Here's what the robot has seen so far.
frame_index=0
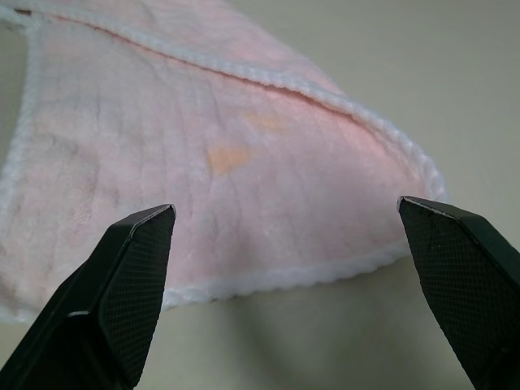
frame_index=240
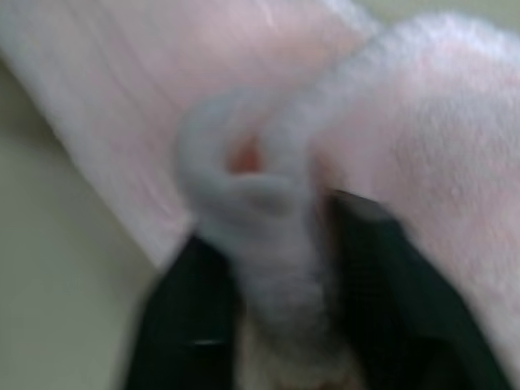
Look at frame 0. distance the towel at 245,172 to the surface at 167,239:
86 mm
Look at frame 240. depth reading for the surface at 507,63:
113 mm
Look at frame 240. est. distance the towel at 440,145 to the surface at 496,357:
49 mm
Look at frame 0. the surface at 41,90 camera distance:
207 mm
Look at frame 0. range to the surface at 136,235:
72 mm
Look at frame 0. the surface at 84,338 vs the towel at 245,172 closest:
The surface at 84,338
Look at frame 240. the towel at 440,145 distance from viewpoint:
97 mm
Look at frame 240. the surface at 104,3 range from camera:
130 mm
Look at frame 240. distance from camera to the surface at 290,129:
84 mm
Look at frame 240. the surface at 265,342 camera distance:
72 mm
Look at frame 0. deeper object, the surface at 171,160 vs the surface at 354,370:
The surface at 171,160
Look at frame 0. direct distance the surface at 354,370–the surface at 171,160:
133 mm
